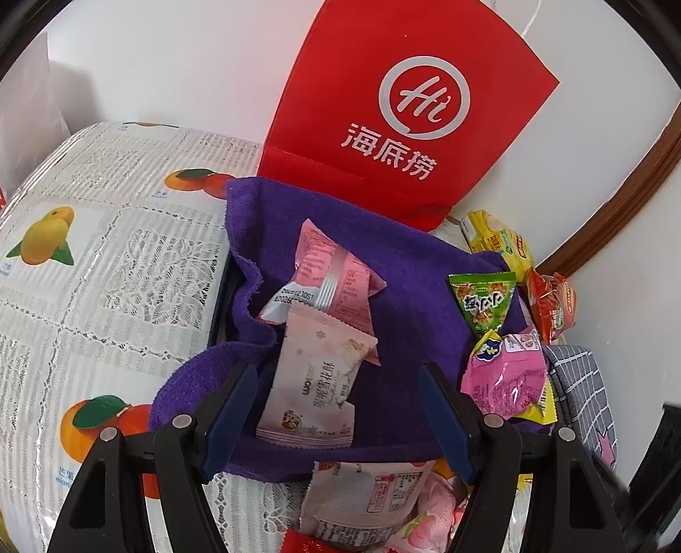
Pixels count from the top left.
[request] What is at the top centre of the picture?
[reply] It is a red paper bag with a round white "Hi" logo.
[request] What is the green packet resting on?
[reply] The purple cloth
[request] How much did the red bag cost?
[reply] I can't tell the red bag's cost from the photo.
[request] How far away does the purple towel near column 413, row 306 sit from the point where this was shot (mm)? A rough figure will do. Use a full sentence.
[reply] The purple towel near column 413, row 306 has a depth from the camera of 252 millimetres.
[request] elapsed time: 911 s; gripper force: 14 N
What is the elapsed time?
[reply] 911 s
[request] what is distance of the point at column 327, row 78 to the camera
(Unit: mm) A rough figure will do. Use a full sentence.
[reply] The photo places the point at column 327, row 78 at a depth of 183 millimetres.
